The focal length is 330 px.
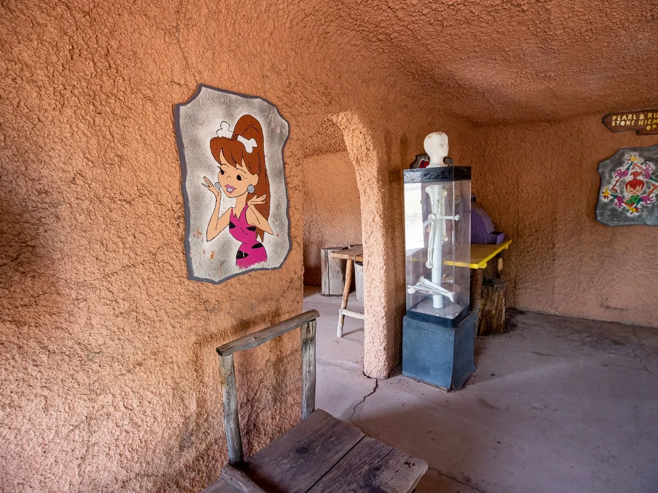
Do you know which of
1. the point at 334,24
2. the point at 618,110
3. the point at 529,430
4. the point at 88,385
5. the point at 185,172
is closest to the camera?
the point at 88,385

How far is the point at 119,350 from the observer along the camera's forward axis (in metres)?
1.10

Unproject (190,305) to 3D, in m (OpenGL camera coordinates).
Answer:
(-0.55, -0.23, -1.30)

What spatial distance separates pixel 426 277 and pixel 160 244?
6.45ft

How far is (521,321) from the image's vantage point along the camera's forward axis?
384 centimetres

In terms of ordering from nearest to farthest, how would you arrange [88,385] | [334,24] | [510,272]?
[88,385], [334,24], [510,272]

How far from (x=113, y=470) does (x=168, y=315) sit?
52cm

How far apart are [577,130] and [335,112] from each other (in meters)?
3.27

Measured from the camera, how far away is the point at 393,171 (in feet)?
8.60

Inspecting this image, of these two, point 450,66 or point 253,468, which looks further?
point 450,66

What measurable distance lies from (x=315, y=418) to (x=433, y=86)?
254cm

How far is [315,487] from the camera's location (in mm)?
1164

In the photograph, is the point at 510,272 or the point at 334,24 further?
the point at 510,272

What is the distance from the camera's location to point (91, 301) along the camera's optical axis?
40.4 inches

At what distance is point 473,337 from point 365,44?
2.36 meters

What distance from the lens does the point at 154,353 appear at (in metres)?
1.19

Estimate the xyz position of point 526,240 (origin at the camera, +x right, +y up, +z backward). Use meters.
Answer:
(2.48, 0.07, -4.10)

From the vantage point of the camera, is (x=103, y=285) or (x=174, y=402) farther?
(x=174, y=402)

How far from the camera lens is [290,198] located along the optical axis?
171 centimetres

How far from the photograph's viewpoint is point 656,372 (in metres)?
2.68

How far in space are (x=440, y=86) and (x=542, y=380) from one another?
8.26ft

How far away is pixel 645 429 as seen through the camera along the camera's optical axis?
2053 millimetres

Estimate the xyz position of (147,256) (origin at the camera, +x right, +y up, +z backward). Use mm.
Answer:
(-636, -33, -1157)
